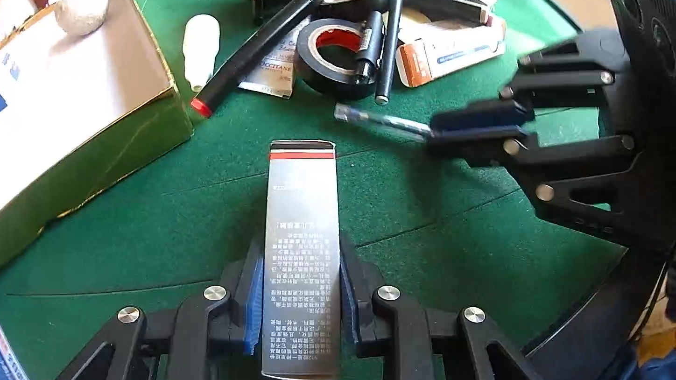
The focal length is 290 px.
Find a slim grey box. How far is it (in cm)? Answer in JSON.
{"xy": [303, 239], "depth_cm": 9.4}
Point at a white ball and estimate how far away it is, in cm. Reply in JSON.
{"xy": [80, 6], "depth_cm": 18.9}
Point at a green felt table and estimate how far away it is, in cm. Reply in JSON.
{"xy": [209, 194], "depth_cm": 15.1}
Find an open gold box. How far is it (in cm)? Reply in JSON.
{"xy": [140, 128], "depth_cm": 13.1}
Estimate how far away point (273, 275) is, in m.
0.089
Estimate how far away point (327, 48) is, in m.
0.188
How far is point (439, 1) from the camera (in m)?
0.179
